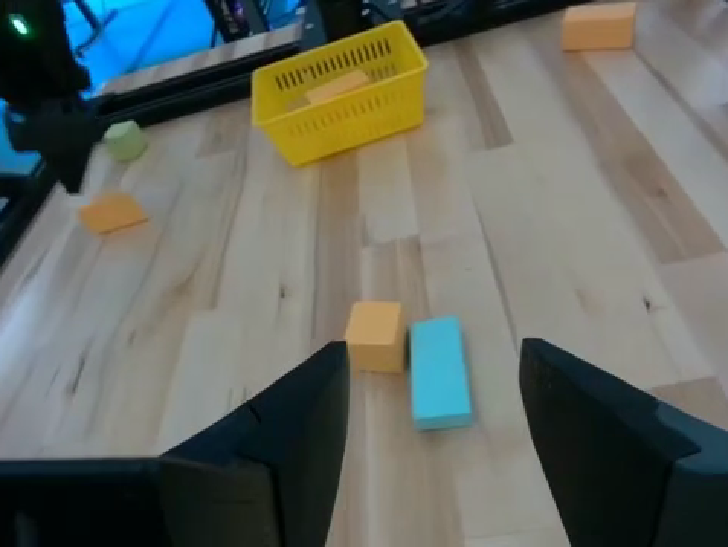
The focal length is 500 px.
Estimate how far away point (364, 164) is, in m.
0.431
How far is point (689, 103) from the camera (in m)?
0.378
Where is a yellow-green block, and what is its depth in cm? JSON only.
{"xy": [124, 141], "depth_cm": 53.5}
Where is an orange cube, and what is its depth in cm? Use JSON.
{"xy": [376, 333], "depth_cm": 27.1}
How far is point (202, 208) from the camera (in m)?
0.448
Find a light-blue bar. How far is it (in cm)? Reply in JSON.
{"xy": [440, 372], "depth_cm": 26.2}
